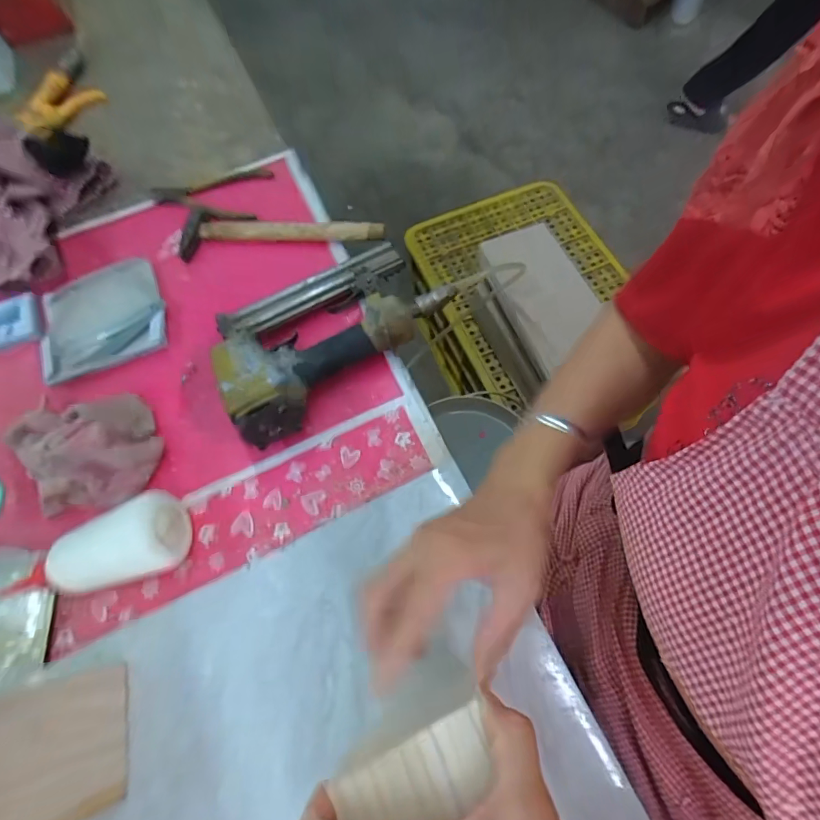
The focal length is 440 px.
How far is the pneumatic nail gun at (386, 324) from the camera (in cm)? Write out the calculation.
Edges: (223, 402), (455, 286)
Physical size ≈ 26.9 cm
Size in pixels = √((455 − 223)² + (402 − 286)²) = 259 px
Depth = focal length × physical size / size in pixels = 440 × 26.9 / 259 = 45.7 cm
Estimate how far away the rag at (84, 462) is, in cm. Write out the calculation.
Edges: (21, 466), (164, 440)
Physical size ≈ 13.7 cm
Size in pixels = √((164 − 21)² + (466 − 440)²) = 145 px
Depth = focal length × physical size / size in pixels = 440 × 13.7 / 145 = 41.6 cm
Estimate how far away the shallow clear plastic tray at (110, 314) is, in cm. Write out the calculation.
Edges: (40, 344), (165, 305)
Physical size ≈ 14.7 cm
Size in pixels = √((165 − 40)² + (344 − 305)²) = 131 px
Depth = focal length × physical size / size in pixels = 440 × 14.7 / 131 = 49.4 cm
